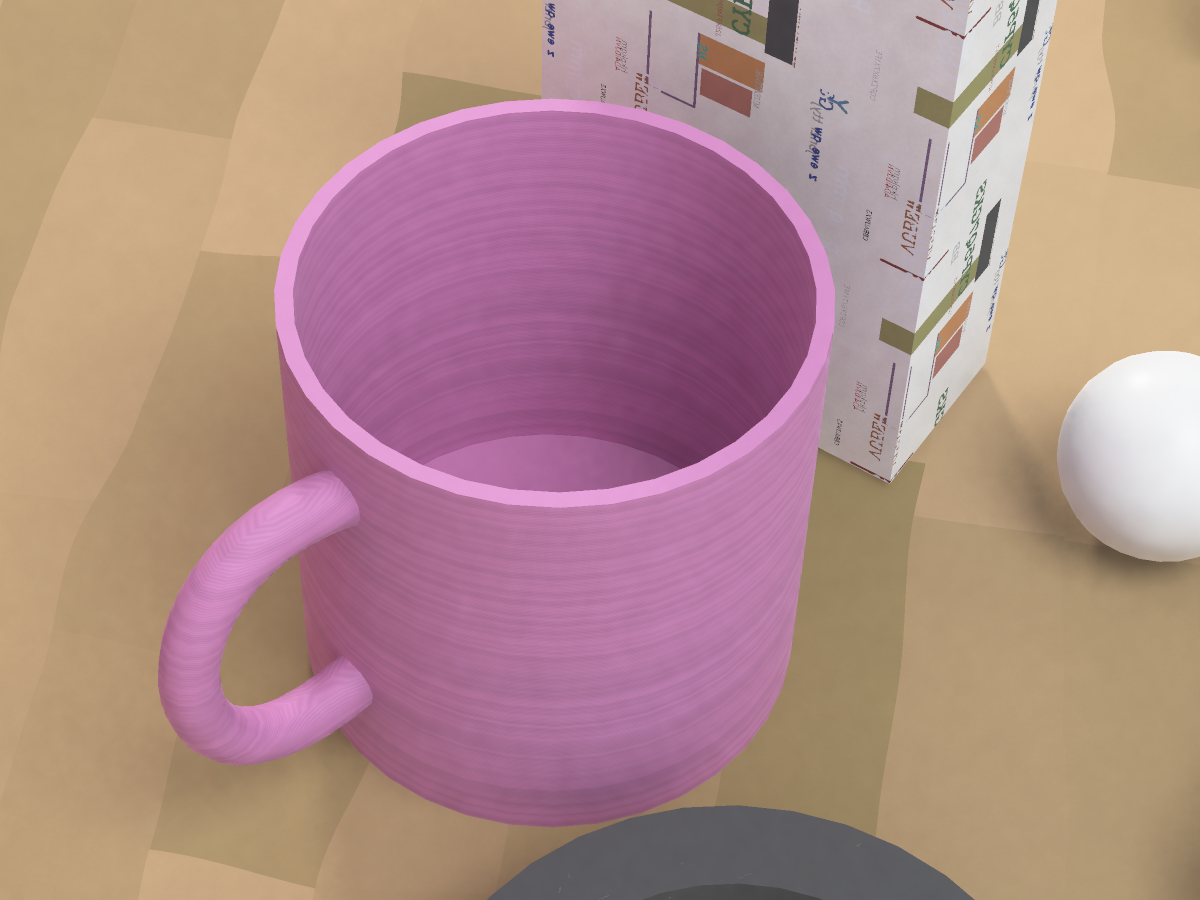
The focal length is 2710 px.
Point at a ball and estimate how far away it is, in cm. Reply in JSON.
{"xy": [1137, 456], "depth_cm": 49.4}
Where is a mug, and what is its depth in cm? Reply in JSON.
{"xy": [531, 372], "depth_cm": 51.8}
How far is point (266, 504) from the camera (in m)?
0.42
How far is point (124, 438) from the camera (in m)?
0.53
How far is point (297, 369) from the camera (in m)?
0.43
